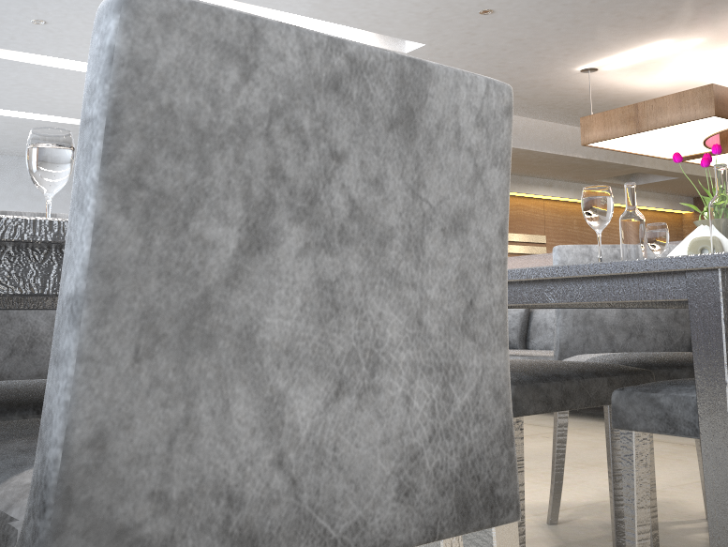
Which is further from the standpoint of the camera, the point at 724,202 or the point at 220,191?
the point at 724,202

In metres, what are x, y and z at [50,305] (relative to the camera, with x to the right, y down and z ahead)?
(-0.50, 0.05, 1.33)

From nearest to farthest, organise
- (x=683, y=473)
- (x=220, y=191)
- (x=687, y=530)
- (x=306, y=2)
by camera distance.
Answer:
(x=220, y=191) < (x=687, y=530) < (x=683, y=473) < (x=306, y=2)

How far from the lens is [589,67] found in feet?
21.1

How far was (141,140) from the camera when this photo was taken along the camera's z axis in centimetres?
50

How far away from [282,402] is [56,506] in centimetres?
16

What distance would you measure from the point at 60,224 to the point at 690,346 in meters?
2.07

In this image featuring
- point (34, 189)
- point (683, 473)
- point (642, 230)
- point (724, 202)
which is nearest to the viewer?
point (724, 202)

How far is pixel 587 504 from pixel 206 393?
7.38 feet

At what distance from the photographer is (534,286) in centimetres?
136

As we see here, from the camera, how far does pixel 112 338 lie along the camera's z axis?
50cm

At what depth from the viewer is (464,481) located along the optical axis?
27.2 inches

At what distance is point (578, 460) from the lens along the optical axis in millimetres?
3344

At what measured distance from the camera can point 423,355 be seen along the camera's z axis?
2.18 feet

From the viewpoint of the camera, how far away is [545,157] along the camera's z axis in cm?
841

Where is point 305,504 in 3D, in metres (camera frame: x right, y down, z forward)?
(-0.04, 0.16, 0.59)

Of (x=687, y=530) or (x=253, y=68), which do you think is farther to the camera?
(x=687, y=530)

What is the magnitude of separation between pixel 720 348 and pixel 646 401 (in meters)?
0.22

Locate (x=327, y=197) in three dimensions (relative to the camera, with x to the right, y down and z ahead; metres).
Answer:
(-0.03, -0.05, 0.59)

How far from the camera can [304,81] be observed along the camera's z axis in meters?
0.57

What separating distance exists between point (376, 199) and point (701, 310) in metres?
0.66

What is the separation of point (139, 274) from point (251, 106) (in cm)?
13

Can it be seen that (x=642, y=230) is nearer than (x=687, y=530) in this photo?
Yes
